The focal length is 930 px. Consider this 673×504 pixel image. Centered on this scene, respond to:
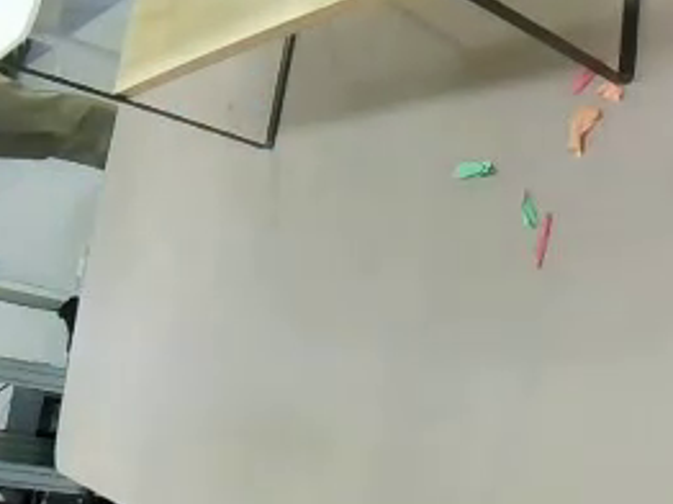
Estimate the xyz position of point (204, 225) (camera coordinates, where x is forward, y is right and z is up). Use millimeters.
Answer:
(924, -133, 28)

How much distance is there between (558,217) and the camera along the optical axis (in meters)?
0.559

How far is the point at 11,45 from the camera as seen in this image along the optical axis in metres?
1.771

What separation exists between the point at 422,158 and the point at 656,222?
21.9cm

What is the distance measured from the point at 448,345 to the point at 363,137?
8.19 inches

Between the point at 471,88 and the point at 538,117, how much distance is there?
0.245ft

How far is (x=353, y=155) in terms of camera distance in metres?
0.749

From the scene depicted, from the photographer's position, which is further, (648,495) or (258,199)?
(258,199)

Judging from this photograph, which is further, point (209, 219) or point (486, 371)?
point (209, 219)

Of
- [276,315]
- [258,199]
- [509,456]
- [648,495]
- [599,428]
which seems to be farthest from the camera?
[258,199]

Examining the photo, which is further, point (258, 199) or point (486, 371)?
point (258, 199)

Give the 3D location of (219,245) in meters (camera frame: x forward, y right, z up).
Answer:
(0.890, -0.113, 0.007)

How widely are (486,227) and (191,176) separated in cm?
45.0

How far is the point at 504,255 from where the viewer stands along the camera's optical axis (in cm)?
59.0

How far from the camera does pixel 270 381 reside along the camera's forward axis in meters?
0.771

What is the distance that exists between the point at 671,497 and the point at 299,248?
1.356 feet

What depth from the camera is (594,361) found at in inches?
20.20

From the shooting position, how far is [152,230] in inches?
40.25

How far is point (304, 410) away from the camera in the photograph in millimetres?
723

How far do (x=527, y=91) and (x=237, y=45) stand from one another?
0.195 metres

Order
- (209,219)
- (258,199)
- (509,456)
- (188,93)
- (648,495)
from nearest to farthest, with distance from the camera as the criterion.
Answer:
1. (648,495)
2. (509,456)
3. (258,199)
4. (209,219)
5. (188,93)

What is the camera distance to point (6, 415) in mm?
3134

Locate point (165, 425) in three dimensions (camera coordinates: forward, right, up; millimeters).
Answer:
(900, -171, -172)
